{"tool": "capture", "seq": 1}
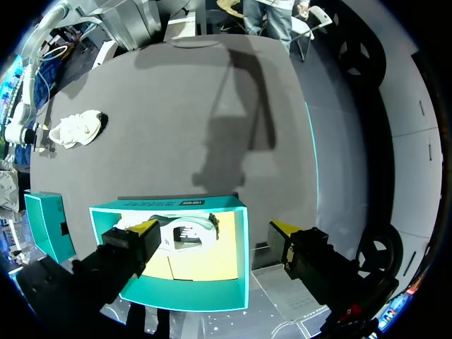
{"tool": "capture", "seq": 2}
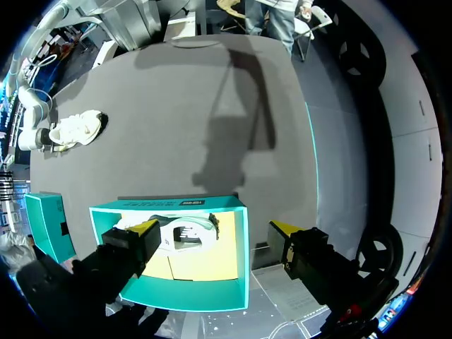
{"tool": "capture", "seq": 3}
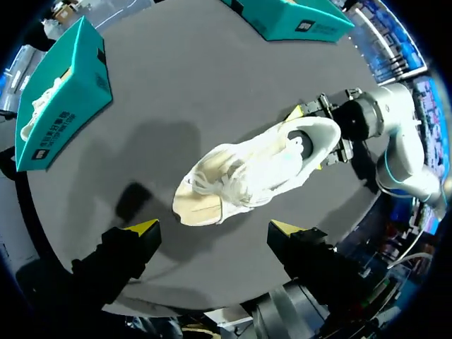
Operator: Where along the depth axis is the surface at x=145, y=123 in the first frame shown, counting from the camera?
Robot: Close to 403 millimetres.
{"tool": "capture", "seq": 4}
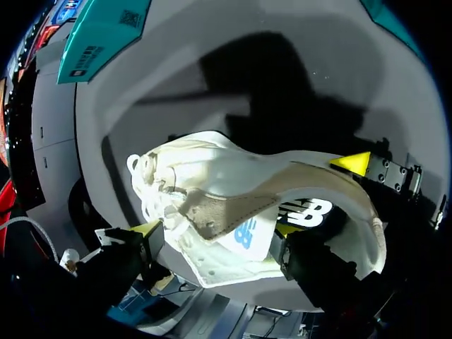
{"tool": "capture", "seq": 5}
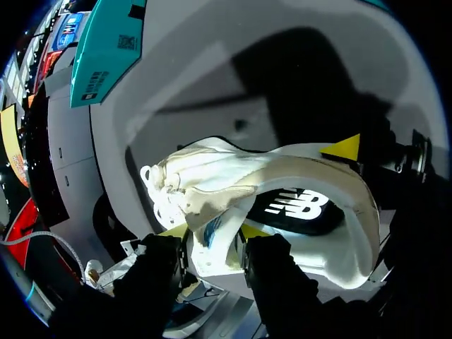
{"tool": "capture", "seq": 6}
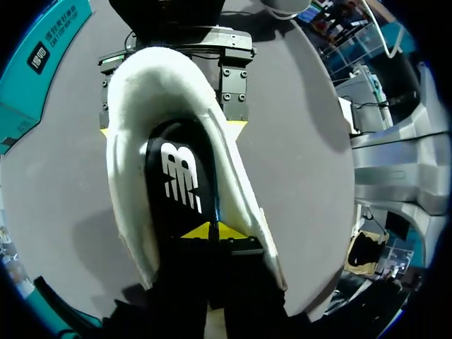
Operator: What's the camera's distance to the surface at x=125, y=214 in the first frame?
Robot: 384 millimetres, roughly.
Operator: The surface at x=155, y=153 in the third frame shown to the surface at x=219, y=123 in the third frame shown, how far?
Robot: Around 132 millimetres.
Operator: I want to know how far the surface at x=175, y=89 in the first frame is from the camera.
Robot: It's roughly 409 millimetres from the lens.
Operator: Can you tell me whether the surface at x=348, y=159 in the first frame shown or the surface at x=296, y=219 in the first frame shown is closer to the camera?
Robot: The surface at x=296, y=219 in the first frame shown is closest.
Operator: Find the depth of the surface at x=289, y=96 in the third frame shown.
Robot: It's roughly 275 millimetres from the lens.
